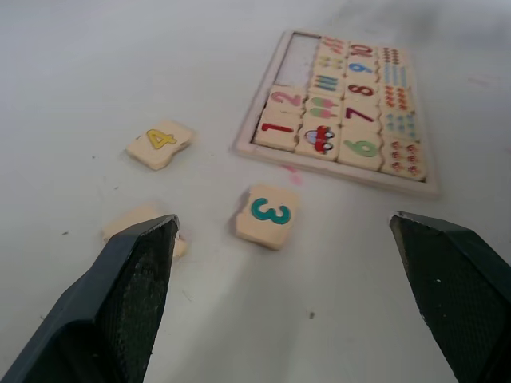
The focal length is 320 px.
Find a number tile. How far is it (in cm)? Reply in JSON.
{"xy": [359, 147], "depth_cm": 20.7}
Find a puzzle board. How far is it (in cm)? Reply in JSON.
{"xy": [334, 111], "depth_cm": 23.1}
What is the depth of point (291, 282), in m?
0.146
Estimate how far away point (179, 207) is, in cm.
16.7
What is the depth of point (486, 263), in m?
0.065
